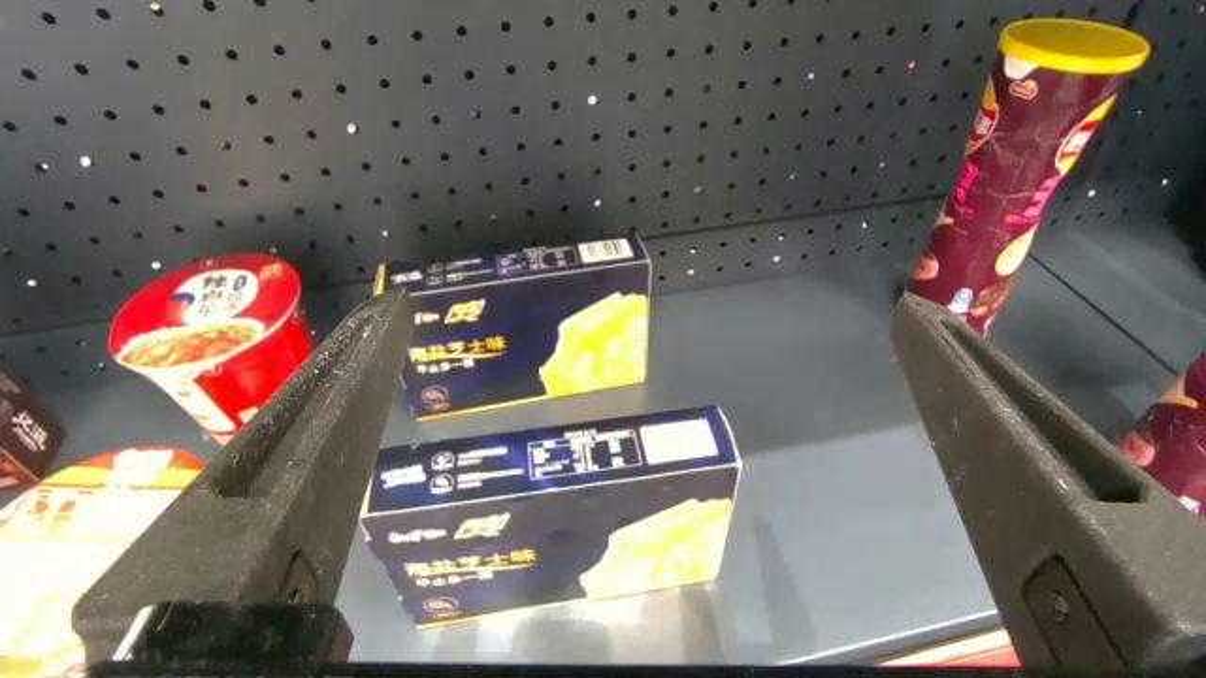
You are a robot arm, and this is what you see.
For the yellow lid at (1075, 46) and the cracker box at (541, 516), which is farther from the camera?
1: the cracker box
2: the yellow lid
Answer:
2
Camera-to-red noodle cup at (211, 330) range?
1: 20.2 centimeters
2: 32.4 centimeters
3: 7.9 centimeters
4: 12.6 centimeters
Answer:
2
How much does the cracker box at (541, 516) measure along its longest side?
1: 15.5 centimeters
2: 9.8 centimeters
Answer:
1
